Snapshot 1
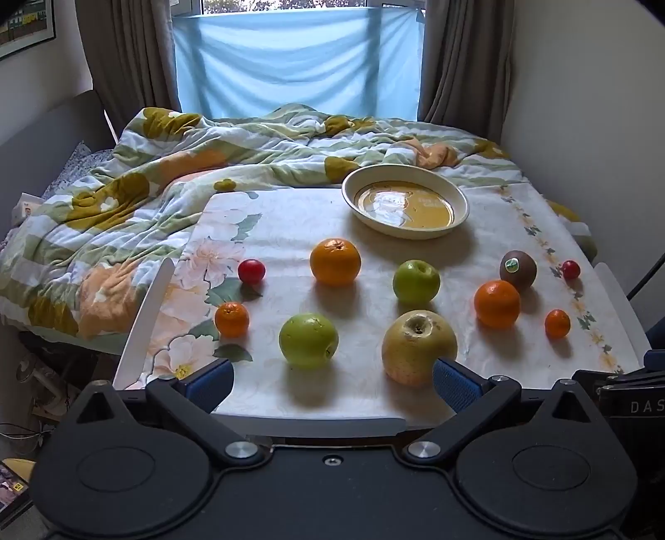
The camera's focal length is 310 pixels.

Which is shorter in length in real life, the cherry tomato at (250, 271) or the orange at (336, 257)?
The cherry tomato
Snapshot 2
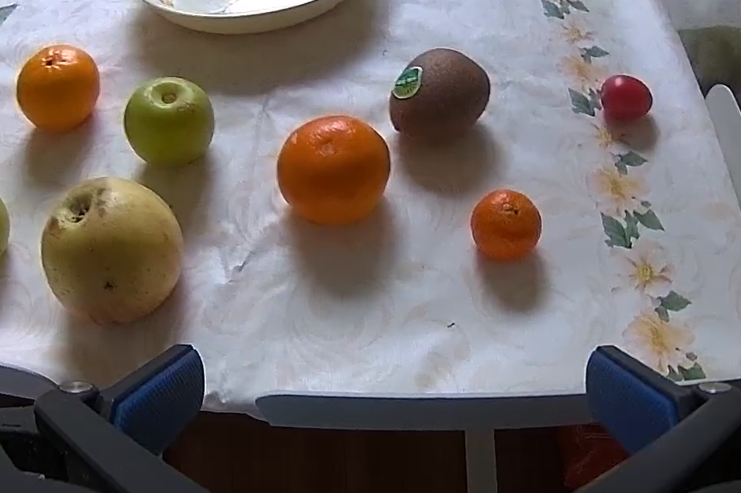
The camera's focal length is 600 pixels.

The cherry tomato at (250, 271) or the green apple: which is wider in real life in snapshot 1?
The green apple
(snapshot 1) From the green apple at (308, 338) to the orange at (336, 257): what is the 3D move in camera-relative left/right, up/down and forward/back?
0.9 in right / 2.9 in up / 2.7 in forward
